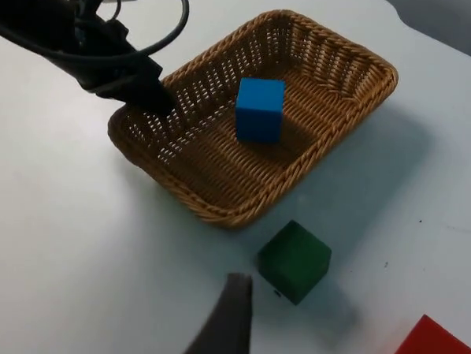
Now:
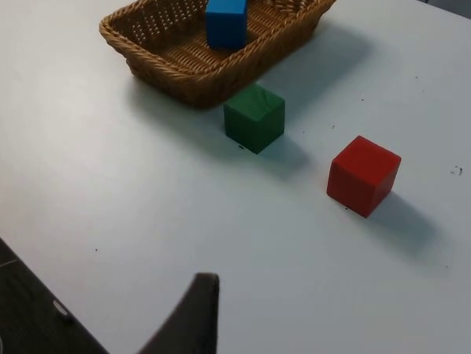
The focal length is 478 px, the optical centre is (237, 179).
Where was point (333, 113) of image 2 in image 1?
[386, 242]
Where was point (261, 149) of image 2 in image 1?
[301, 299]
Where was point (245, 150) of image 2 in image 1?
[282, 298]
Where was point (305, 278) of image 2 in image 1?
out of view
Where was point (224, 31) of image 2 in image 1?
[257, 127]
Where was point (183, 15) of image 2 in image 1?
[206, 93]
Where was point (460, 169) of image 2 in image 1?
out of view
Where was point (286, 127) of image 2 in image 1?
[330, 263]
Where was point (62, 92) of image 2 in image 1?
[68, 201]
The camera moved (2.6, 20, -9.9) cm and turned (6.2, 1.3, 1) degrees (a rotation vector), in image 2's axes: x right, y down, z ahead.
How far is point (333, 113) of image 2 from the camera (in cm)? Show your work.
Same point in image 1: (386, 242)
Lens distortion: small
With the camera's turn undone = (386, 242) rotated by (-6.2, -1.3, -1) degrees = (379, 292)
Shift in y = 292 - 113 = 179 px
Pixels from centre = 292 - 179 = 113 px
Depth = (focal length * move down - pixels from centre * move ahead) / shift = (478 * 20 - 113 * (-9.9)) / 179 = (9560 - (-1118.7)) / 179 = 10678.7 / 179 = 59.7 cm
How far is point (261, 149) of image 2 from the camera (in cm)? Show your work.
Same point in image 1: (301, 299)
Lens distortion: small
With the camera's turn undone = (301, 299) rotated by (-6.2, -1.3, -1) degrees = (295, 354)
Shift in y = 354 - 149 = 205 px
Pixels from centre = 354 - 179 = 175 px
Depth = (focal length * move down - pixels from centre * move ahead) / shift = (478 * 20 - 175 * (-9.9)) / 205 = (9560 - (-1732.5)) / 205 = 11292.5 / 205 = 55.1 cm
